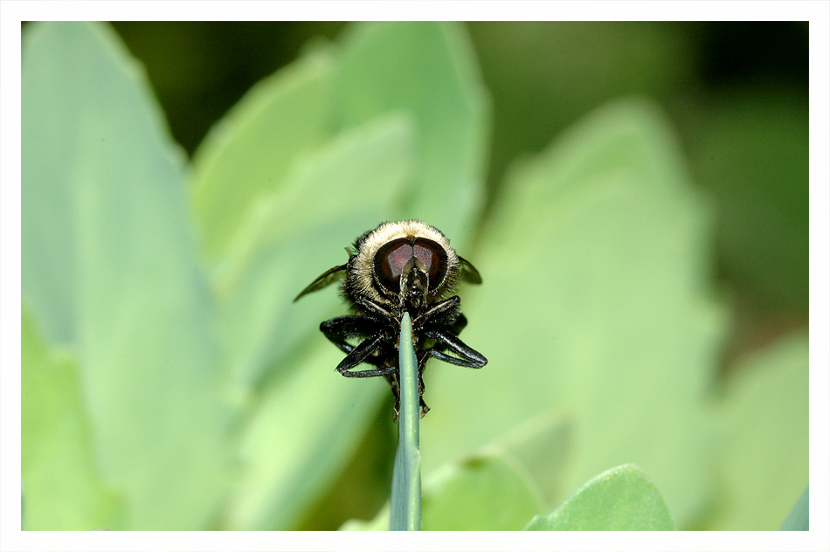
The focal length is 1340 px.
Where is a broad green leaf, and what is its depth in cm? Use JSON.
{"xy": [122, 274], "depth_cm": 10.5}
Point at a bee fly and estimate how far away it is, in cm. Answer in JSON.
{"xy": [396, 292], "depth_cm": 9.6}
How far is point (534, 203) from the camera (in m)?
0.135
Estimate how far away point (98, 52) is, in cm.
10.2
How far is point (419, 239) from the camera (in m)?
0.098
